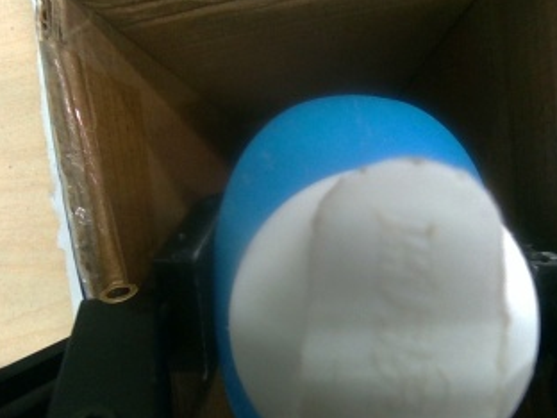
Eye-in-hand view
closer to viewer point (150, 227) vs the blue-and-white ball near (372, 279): the blue-and-white ball near (372, 279)
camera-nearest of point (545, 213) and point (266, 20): point (545, 213)
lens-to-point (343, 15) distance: 9.6 cm
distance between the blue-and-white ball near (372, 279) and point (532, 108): 5.8 cm
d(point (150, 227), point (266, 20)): 5.6 cm
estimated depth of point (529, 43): 7.9 cm
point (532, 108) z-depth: 8.1 cm
